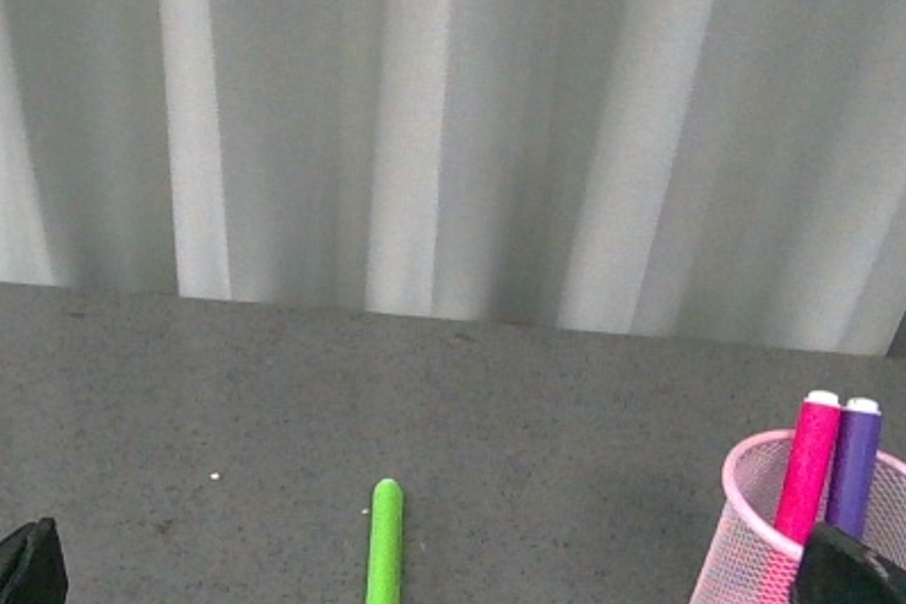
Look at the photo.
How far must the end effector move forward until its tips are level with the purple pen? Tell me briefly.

Around 218 mm forward.

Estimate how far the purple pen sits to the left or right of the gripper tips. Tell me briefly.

197 mm to the right, more or less.

